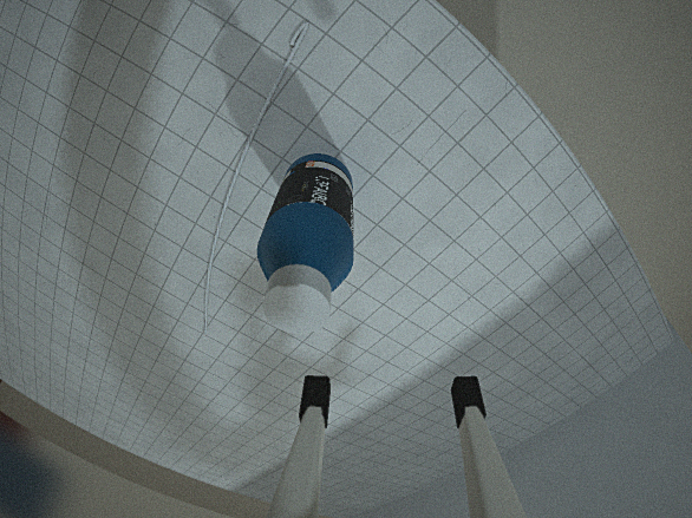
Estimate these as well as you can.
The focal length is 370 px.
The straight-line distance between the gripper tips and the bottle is 2.9 inches.
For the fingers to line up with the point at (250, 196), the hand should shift 3.9 inches to the left.
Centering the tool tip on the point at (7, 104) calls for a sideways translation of 12.7 inches to the left.
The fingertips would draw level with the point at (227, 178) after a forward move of 6.4 inches.
